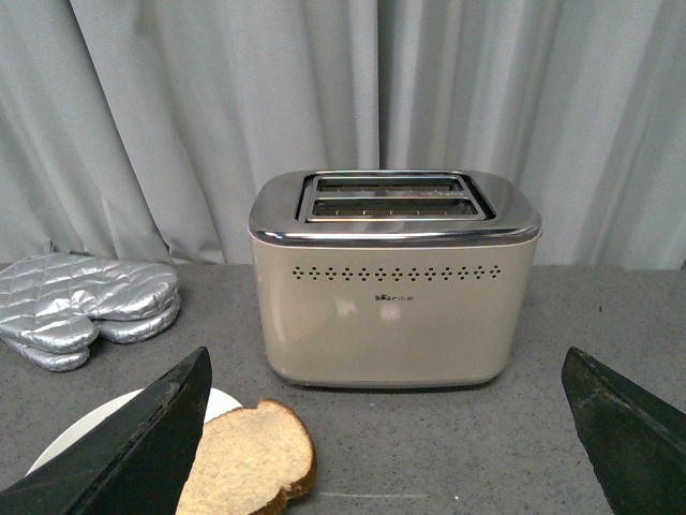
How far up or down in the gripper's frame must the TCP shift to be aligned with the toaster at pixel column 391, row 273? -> Down 10.9cm
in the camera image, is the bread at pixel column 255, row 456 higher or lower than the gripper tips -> Lower
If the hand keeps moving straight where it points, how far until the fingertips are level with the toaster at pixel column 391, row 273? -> 21.6cm
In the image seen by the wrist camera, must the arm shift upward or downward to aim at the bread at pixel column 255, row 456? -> Down
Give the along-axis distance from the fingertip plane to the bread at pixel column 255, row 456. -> 13.7cm
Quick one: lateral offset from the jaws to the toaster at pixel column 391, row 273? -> Right 3.0cm
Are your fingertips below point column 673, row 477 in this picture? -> No
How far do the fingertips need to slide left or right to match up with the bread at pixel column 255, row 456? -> Left 7.8cm
